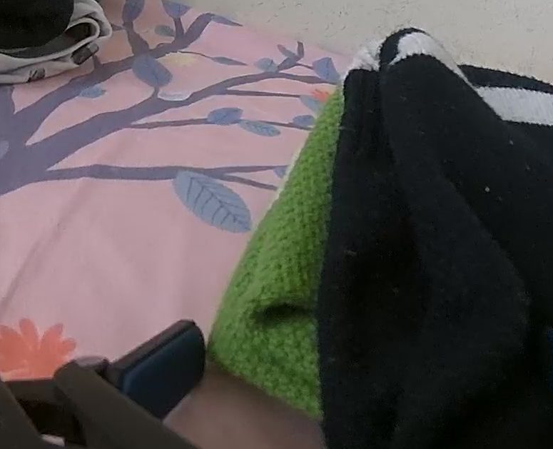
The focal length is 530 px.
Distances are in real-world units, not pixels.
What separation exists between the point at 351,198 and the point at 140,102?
0.613 ft

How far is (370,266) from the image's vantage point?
0.426 feet

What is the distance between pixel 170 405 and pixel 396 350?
0.057 meters

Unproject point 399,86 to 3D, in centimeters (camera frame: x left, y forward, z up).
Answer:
(-3.5, 14.7, 4.0)

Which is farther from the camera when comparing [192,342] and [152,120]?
[152,120]

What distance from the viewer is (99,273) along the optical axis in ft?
0.578

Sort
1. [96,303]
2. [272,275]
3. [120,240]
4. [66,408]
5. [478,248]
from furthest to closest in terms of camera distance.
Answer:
[120,240] → [96,303] → [272,275] → [478,248] → [66,408]

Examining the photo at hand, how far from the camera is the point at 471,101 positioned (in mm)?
147

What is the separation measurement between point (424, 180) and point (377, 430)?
62 millimetres

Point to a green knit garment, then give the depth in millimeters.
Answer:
[287,257], 143 millimeters

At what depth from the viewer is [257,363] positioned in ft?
0.450

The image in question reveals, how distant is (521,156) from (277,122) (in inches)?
7.29

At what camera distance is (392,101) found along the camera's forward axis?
0.145 m

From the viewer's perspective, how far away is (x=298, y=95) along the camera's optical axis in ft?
1.158

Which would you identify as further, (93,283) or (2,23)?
(2,23)

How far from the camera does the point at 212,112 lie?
29.8 cm

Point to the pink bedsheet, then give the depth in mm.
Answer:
(30, 214), 190 mm

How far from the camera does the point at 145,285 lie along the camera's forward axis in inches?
6.98

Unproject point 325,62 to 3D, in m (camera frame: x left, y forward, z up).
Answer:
(-0.038, 0.428, 0.134)
